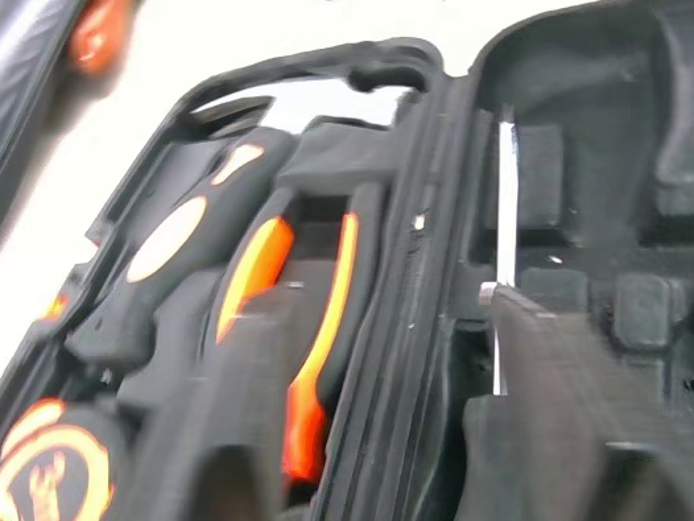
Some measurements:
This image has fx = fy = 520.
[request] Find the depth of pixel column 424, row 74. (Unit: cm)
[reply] Approximately 20.7 centimetres.
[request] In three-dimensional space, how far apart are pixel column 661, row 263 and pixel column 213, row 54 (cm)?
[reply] About 30.1 centimetres apart.
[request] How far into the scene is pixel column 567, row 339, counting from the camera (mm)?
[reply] Somewhere near 88 millimetres.
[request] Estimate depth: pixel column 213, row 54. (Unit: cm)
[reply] It's 34.3 centimetres away.
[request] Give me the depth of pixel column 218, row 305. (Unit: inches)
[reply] I'd estimate 6.5 inches.
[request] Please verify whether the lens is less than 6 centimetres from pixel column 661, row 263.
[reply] No
